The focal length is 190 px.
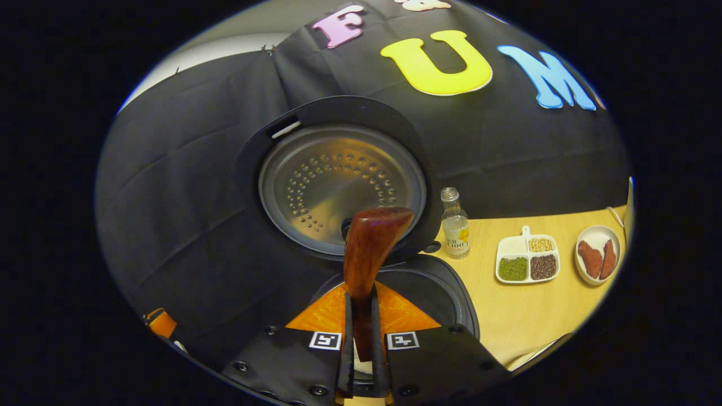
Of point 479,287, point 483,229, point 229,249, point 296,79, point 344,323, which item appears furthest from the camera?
point 296,79

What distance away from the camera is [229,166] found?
558 millimetres

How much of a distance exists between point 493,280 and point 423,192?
1.085 ft

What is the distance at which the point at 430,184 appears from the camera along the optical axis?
0.16 m

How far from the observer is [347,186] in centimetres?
18.4

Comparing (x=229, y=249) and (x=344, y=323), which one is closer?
(x=344, y=323)

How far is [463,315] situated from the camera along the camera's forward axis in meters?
0.13

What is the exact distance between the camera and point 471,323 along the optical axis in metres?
0.12

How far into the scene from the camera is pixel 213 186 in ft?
1.67

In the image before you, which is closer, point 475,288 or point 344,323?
point 344,323

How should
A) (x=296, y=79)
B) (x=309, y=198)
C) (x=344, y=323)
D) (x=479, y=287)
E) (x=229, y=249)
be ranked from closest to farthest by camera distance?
1. (x=344, y=323)
2. (x=309, y=198)
3. (x=479, y=287)
4. (x=229, y=249)
5. (x=296, y=79)

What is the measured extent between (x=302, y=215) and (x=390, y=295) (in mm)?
148

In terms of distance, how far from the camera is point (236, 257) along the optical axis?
1.779 ft

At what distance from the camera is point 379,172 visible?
16.7 centimetres

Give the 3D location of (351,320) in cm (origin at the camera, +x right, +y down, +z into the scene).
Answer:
(-0.6, 7.2, 8.2)

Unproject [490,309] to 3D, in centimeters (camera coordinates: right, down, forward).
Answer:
(25.3, 22.9, 22.6)

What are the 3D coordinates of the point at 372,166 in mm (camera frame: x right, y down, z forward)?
(10, -43, 162)

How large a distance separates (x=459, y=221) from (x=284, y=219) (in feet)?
1.19

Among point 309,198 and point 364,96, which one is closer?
point 309,198

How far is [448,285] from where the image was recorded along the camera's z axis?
18.1cm

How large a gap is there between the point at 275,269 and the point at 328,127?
0.70 meters

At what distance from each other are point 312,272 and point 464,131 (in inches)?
33.82

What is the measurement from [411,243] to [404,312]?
12.9cm
